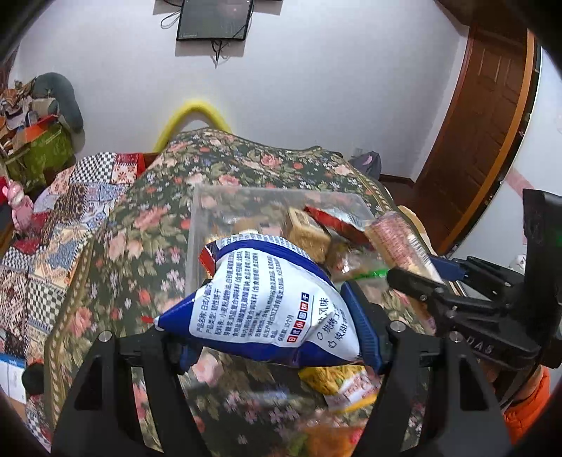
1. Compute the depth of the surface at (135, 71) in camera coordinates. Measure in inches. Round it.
32 in.
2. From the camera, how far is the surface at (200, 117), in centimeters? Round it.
116 cm.
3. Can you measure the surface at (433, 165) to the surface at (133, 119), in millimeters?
2535 mm.
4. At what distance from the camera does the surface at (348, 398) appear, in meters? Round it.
0.16 m.
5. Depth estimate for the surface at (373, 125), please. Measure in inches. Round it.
59 in.
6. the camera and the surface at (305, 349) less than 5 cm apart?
No.
